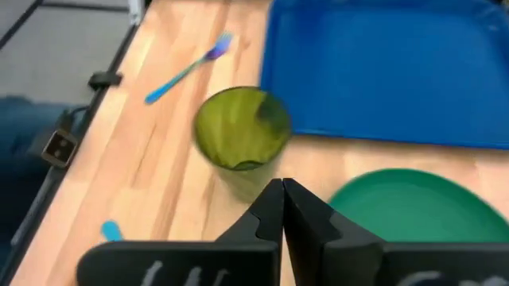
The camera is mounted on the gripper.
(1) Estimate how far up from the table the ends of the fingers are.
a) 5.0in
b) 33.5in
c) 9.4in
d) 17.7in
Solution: c) 9.4in
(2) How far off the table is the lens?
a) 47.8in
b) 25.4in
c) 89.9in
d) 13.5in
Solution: d) 13.5in
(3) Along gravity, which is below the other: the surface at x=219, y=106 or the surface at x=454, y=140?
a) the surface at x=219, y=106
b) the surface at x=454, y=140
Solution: b) the surface at x=454, y=140
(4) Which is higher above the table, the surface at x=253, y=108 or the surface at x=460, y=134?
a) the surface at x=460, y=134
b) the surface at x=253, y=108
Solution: b) the surface at x=253, y=108
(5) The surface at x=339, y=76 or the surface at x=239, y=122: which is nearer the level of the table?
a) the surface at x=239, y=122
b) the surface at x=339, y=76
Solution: b) the surface at x=339, y=76
